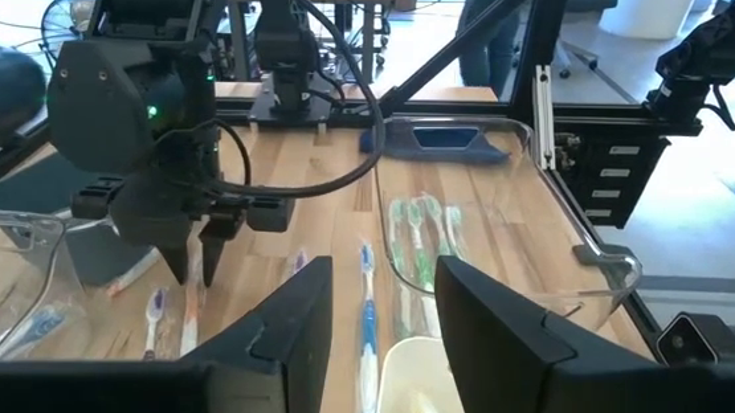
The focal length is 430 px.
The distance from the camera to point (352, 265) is 43.5 centimetres.
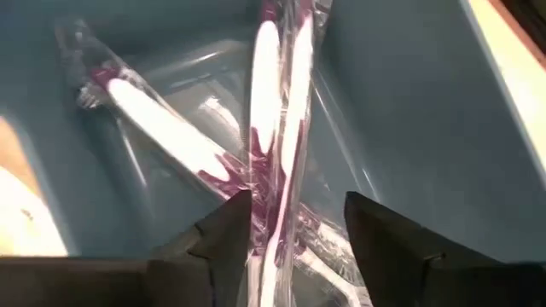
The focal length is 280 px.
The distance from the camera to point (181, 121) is 12.5 centimetres.
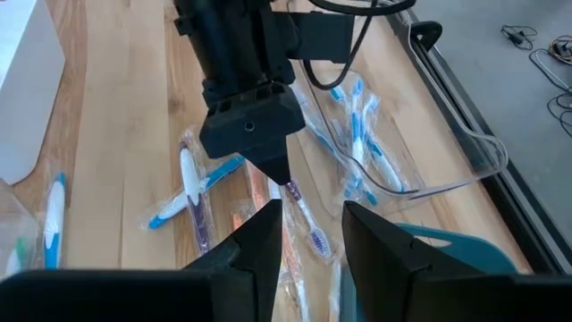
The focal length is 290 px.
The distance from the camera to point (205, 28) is 18.2 centimetres.
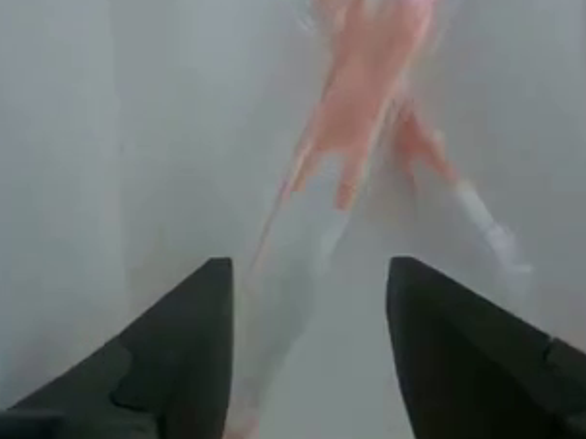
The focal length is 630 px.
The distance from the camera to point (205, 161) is 15.8 centimetres.
